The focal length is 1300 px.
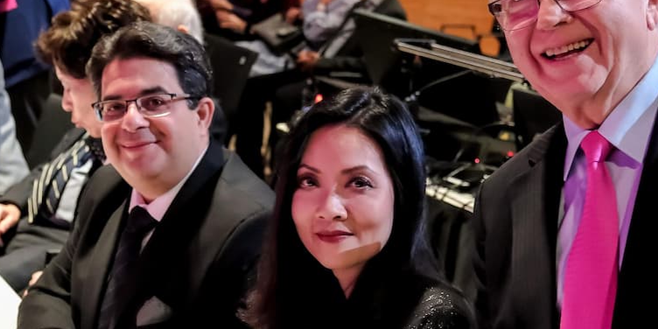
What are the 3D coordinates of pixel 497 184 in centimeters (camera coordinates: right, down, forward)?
(21, 2, 163)

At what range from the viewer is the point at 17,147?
13.6 feet

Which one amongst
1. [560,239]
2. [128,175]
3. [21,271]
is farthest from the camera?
[21,271]

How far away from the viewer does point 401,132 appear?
1988 millimetres

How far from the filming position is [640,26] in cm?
145

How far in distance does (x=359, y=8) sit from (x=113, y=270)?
4.71 m

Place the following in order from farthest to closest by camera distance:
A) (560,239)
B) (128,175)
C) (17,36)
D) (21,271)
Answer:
(17,36), (21,271), (128,175), (560,239)

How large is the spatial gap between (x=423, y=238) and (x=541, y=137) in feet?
1.45

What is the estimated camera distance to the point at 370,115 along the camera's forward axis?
1.98 m

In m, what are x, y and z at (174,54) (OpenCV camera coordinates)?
(-0.28, -0.20, 2.36)

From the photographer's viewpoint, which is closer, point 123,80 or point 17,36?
point 123,80

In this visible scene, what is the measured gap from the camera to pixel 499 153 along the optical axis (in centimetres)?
461

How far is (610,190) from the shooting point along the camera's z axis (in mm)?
1481

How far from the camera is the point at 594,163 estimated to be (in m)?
1.49

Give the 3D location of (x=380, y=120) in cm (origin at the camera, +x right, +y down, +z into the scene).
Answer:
(8, -7, 197)

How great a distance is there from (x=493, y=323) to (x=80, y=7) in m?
1.76

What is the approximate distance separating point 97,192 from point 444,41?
6.50ft

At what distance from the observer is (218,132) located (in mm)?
3037

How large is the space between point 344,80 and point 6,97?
2.47 metres

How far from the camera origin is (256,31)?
752cm

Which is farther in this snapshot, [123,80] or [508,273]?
[123,80]

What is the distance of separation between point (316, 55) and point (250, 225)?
4847mm
